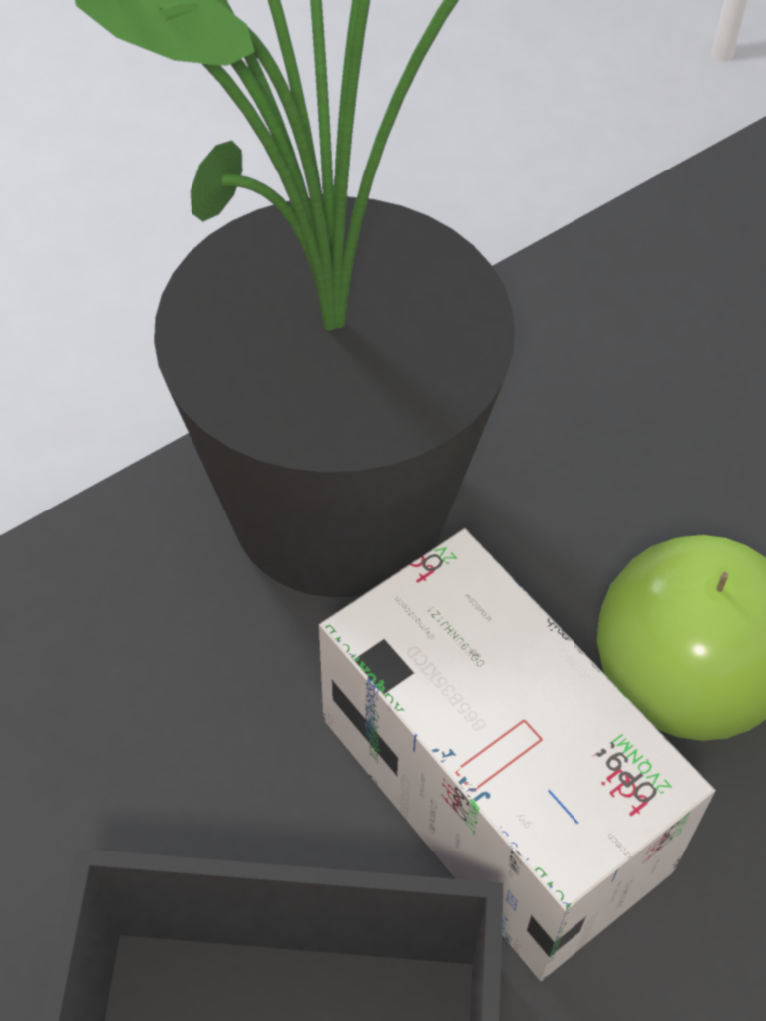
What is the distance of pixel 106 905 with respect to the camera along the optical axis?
510 mm

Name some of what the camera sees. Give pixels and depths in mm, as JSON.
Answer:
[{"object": "box", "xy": [508, 748], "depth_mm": 498}]

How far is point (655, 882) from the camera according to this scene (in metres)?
0.546

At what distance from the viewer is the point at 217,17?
402 millimetres

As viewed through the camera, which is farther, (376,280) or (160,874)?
(376,280)

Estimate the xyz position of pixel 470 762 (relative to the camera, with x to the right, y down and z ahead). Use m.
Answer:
(0.029, 0.085, 0.495)

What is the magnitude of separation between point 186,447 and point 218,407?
14.3cm

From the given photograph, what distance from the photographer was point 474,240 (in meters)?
1.706

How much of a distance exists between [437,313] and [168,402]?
1.050 meters

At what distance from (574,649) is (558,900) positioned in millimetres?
91

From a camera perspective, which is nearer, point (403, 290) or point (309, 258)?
point (309, 258)

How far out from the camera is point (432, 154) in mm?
1786

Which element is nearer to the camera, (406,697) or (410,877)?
(410,877)

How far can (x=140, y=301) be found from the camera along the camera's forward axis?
1.648 m

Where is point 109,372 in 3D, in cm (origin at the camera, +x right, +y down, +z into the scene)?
(-29.7, -15.0, 159.1)

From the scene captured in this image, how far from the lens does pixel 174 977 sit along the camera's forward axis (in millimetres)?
530

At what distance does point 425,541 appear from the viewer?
23.84 inches

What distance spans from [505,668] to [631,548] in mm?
144
